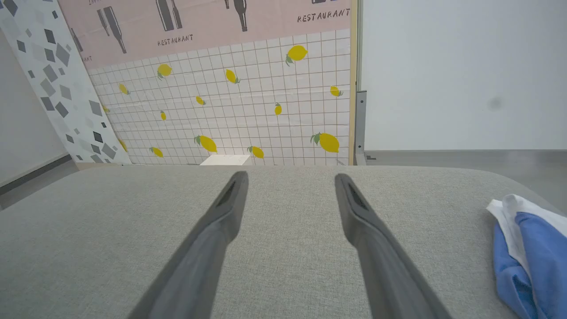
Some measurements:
Q: From where this photo was taken, how far away is the spot at pixel (103, 295)?
(A) 0.138 m
(B) 0.233 m
A: B
Q: What depth would a depth sensor at the camera report for the spot at pixel (61, 251)?
(A) 0.746 m
(B) 0.191 m
(C) 0.474 m
(D) 0.301 m
A: D
Q: closer one? the spot at pixel (474, 303) / the spot at pixel (428, 106)
(A) the spot at pixel (428, 106)
(B) the spot at pixel (474, 303)
A: B
Q: Camera-to-spot at pixel (287, 131) range?
(A) 1.367 m
(B) 0.655 m
(C) 0.946 m
A: C
Q: How far away from the viewer does the spot at pixel (114, 169) sit?
(A) 1.089 m
(B) 0.572 m
(C) 0.300 m
A: B
Q: From this vantage point, how far off is the spot at pixel (407, 152)?
(A) 0.611 m
(B) 1.017 m
A: B
Q: Please give distance of the spot at pixel (474, 303) from the spot at pixel (287, 131).
(A) 1.466 m
(B) 0.815 m
(C) 2.638 m
(D) 0.453 m
A: B
Q: Report the point-to-point distance between the spot at pixel (103, 295) and the spot at pixel (61, 251).
(A) 0.369 m
(B) 0.139 m
(C) 0.086 m
(D) 0.226 m
A: B
